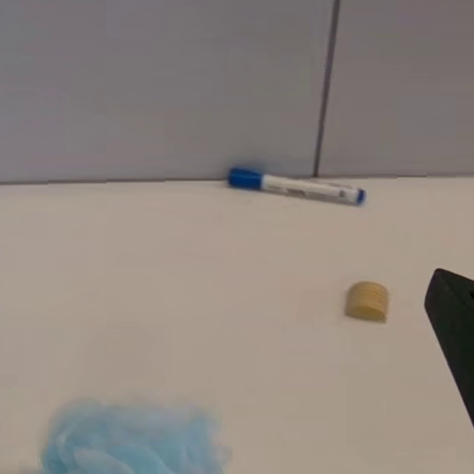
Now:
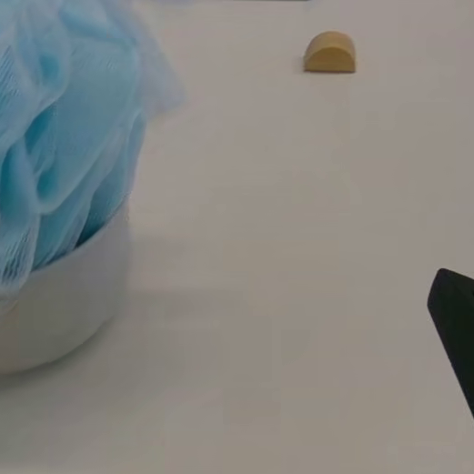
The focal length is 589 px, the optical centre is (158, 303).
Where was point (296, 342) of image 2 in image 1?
out of view
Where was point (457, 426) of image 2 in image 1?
out of view
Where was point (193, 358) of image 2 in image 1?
out of view
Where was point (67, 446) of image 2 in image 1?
out of view
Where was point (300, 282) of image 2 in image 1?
out of view
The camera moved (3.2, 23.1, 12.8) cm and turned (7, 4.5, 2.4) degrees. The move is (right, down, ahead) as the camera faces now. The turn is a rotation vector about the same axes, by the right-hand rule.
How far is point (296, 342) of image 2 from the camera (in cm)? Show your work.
In image 1: out of view, so can't triangulate
Estimated depth ≈ 25.8 cm
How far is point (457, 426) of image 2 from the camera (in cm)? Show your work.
In image 1: out of view, so can't triangulate
Estimated depth ≈ 22.5 cm
